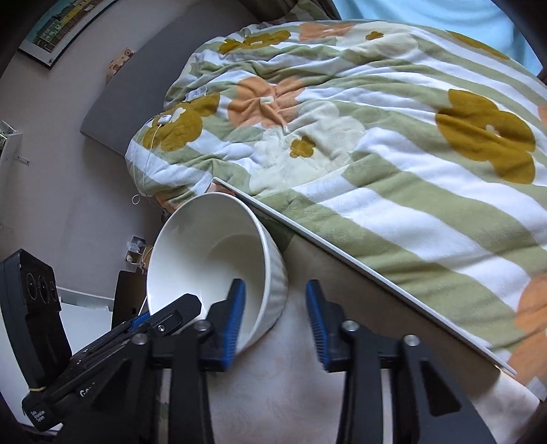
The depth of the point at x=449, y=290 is 19.9 cm.
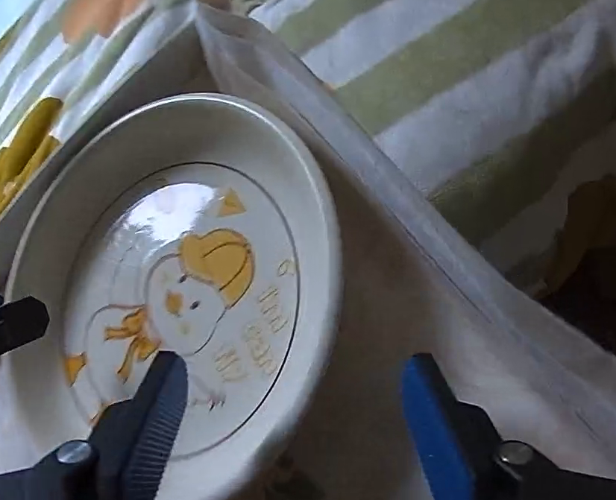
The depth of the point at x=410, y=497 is 13.2 cm.
